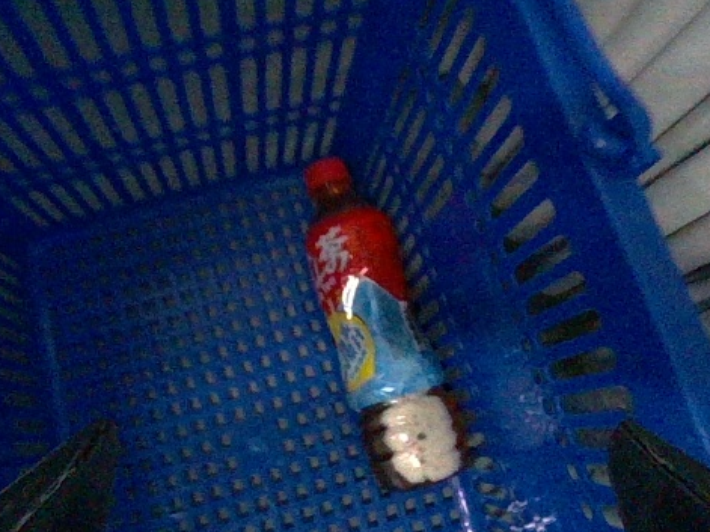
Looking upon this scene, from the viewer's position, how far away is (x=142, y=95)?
353 mm

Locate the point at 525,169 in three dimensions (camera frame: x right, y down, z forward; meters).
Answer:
(0.077, -0.044, 0.285)

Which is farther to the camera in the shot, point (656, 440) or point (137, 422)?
point (137, 422)

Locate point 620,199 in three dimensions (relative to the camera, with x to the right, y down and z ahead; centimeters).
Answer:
(9.1, -2.3, 21.6)

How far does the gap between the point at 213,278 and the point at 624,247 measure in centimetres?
30.7

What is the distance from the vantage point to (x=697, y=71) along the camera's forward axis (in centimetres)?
30.6

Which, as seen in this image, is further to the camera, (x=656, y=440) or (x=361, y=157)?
(x=361, y=157)

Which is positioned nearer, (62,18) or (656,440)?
(656,440)

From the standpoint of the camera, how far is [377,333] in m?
0.386

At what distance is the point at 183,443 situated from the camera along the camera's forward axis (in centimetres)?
40.6

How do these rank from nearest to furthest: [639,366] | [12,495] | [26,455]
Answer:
1. [12,495]
2. [639,366]
3. [26,455]

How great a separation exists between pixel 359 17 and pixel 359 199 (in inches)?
4.80

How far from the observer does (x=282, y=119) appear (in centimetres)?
41.6

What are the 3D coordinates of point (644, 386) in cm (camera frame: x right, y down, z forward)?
(10.2, 4.3, 21.7)

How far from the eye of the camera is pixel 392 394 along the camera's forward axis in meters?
0.370

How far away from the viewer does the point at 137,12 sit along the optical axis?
304mm

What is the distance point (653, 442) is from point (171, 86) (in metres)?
0.332

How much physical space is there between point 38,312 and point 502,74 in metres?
0.352

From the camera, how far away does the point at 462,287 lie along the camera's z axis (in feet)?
1.172

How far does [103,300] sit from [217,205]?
11.3 cm

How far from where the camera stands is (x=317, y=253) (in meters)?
0.414

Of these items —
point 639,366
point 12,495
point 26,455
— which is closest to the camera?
point 12,495
